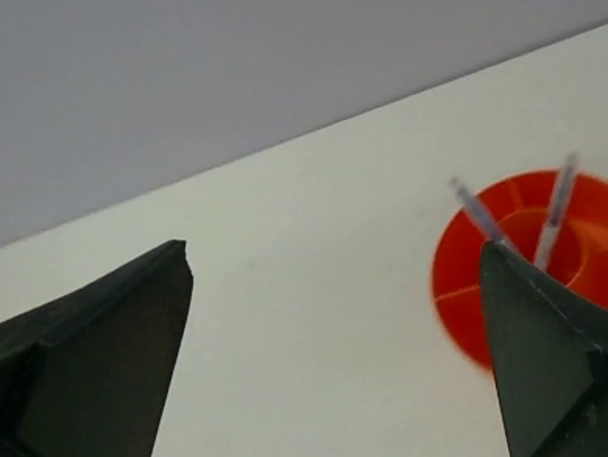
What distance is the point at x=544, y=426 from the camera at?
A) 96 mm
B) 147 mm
A
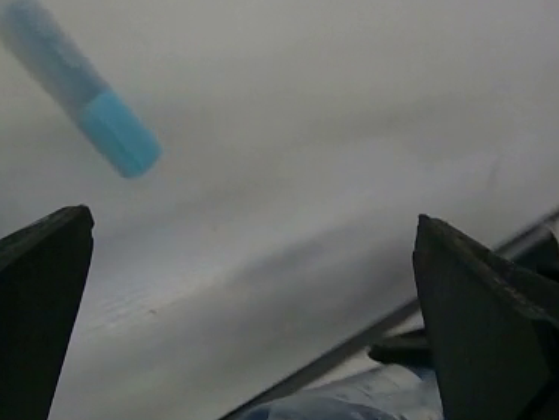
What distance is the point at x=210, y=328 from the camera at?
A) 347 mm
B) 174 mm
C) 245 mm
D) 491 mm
A
